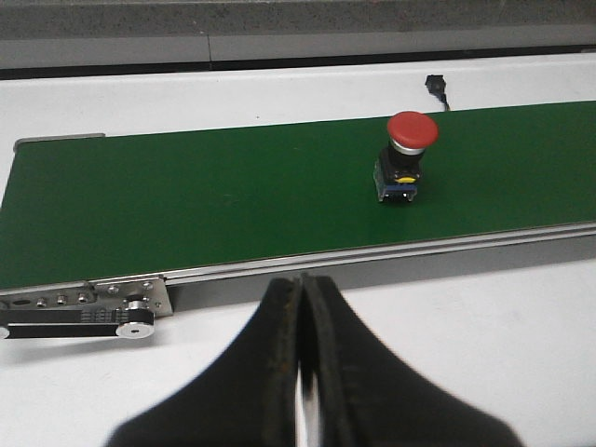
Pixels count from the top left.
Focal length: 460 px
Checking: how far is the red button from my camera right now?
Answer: 33.5 centimeters
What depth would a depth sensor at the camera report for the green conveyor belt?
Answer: 37.3 centimeters
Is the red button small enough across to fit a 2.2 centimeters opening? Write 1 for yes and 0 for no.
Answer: 0
